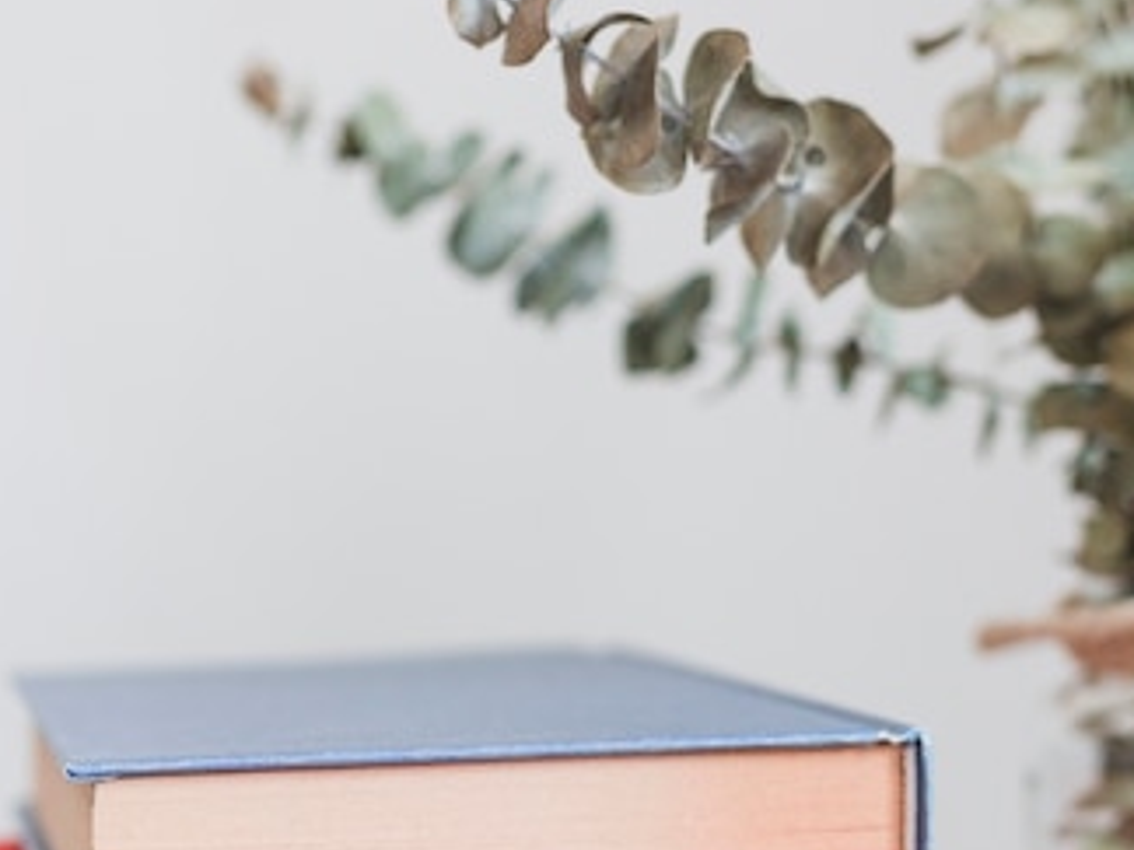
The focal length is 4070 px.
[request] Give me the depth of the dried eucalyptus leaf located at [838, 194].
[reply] 566 mm, roughly.
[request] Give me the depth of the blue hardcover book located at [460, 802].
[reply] 537 mm, roughly.
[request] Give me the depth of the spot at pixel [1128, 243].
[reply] 629 mm, roughly.
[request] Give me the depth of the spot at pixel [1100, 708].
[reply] 675 mm, roughly.
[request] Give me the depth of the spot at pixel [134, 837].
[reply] 528 mm, roughly.
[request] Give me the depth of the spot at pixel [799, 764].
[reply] 544 mm, roughly.
